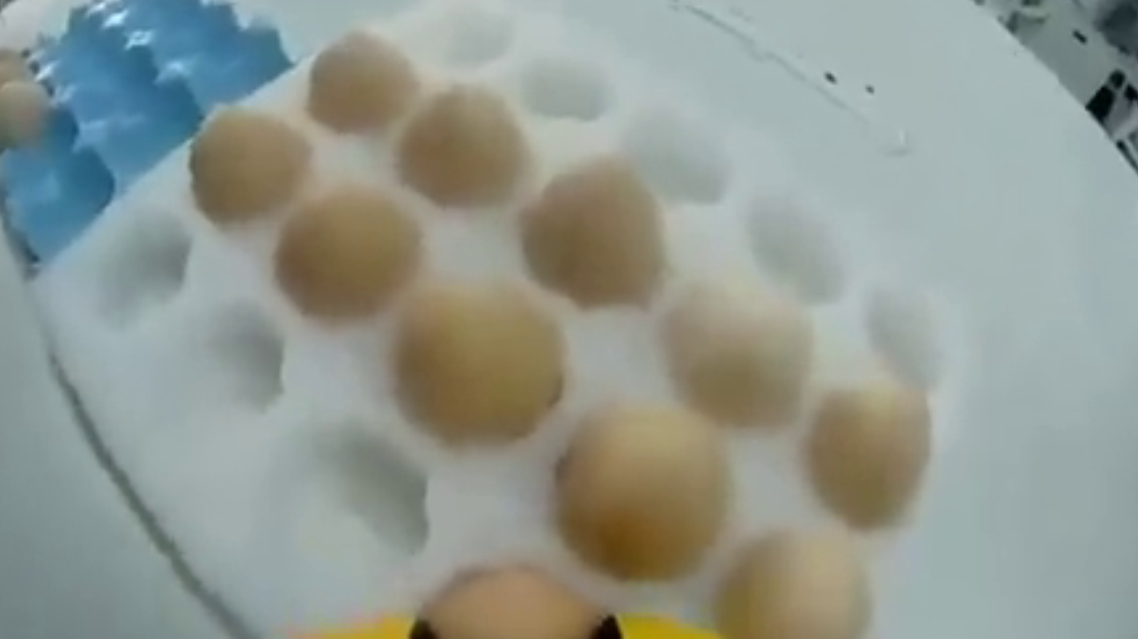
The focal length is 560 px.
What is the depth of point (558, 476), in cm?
13.1
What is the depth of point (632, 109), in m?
0.192
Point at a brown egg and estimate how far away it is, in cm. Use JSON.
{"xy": [648, 473], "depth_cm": 12.0}
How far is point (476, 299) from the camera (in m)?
0.140
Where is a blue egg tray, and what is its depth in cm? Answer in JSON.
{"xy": [135, 67], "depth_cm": 19.3}
